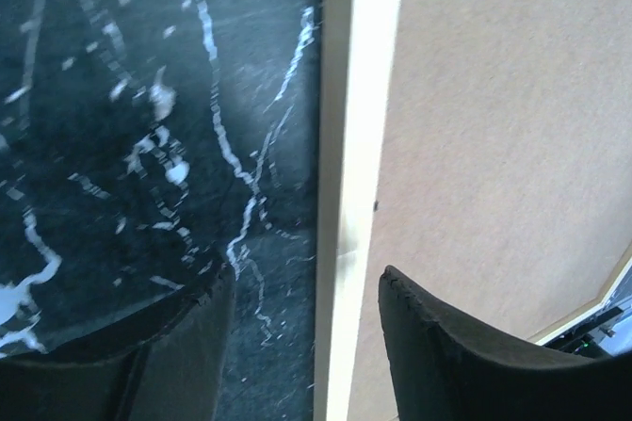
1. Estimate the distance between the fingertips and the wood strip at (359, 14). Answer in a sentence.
Measured from the fingertips, the wood strip at (359, 14) is 8.5 cm away.
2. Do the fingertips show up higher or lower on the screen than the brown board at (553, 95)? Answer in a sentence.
The fingertips are lower in the photo.
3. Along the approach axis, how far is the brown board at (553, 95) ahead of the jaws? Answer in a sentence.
For the fingertips to be even with the brown board at (553, 95), the arm must advance 8.4 cm.
